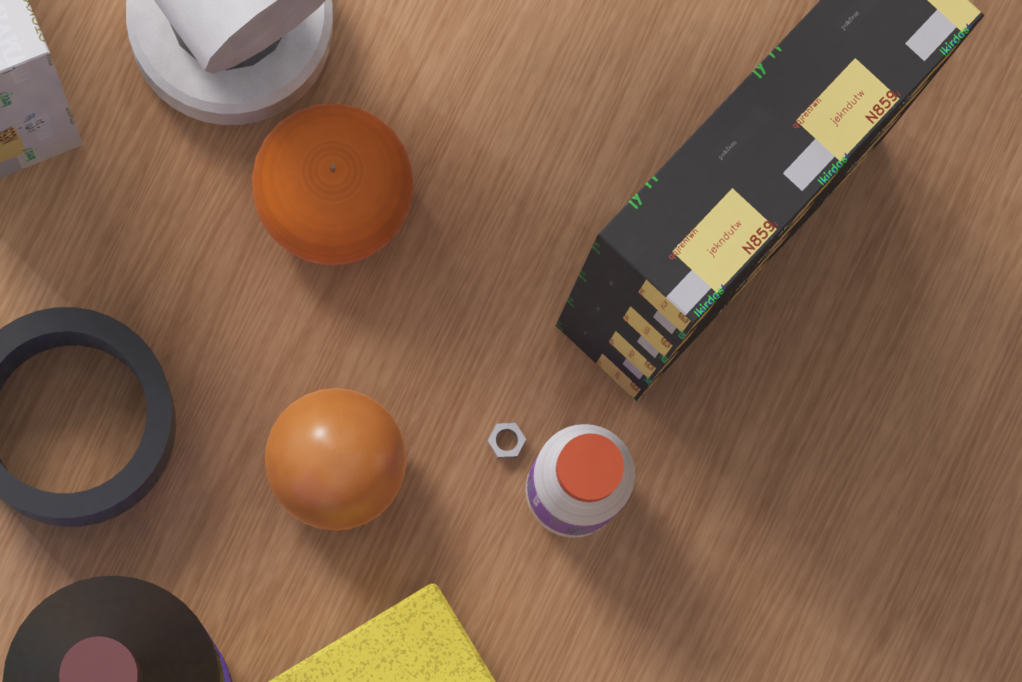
what is distance of the ball at pixel x=335, y=459 to the camera
I need it in m.
About 1.57 meters from the camera.
Quick one: depth of point x=627, y=467 in m?
1.56 meters or so.
What's the distance to the box at pixel x=753, y=178 from the camera position in m?
It's roughly 1.40 meters from the lens.
Work out how far point x=190, y=548 is from the ball at pixel x=335, y=459. I need it in m.
Approximately 0.10 meters.
In this picture, how far from the camera is the bottle at pixel x=580, y=481 in m?
Maybe 1.53 meters.
